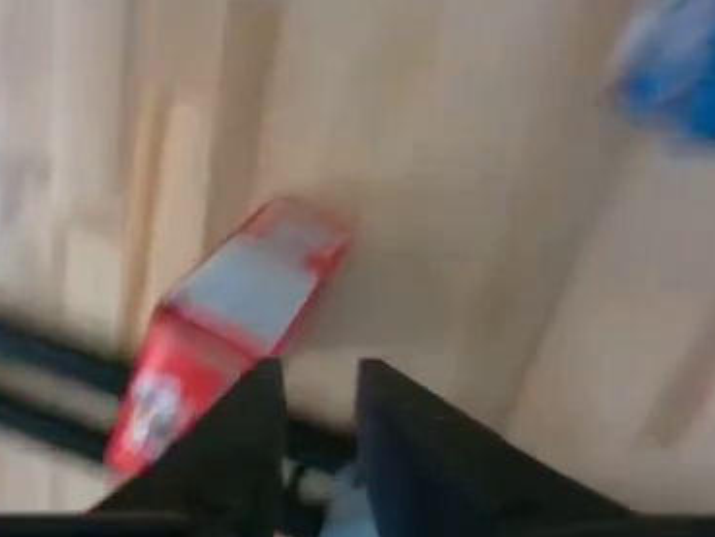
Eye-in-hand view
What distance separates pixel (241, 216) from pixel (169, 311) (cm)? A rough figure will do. They're about 13 cm apart.
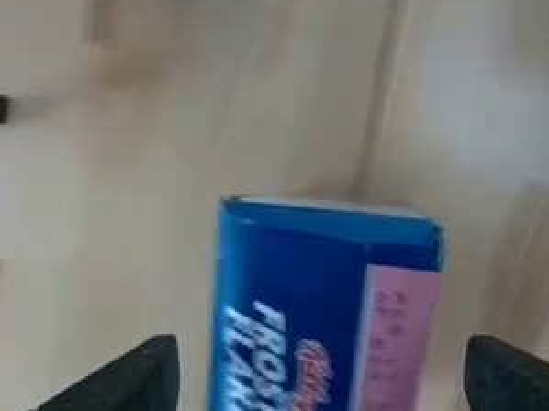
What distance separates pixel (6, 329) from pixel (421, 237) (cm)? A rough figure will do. They're about 21 cm apart.
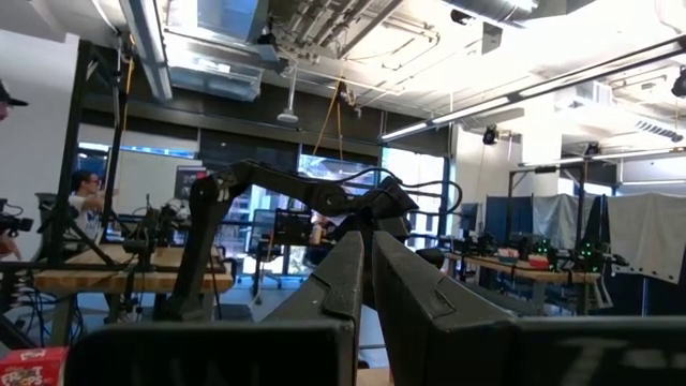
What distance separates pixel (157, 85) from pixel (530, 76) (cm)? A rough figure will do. They're about 337 cm apart.
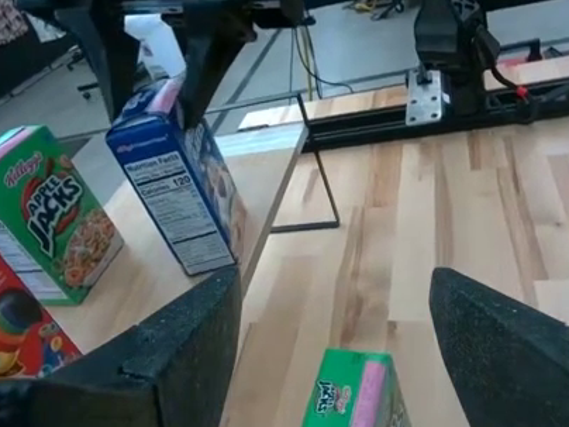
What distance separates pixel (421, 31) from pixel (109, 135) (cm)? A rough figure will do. They're about 43 cm apart.
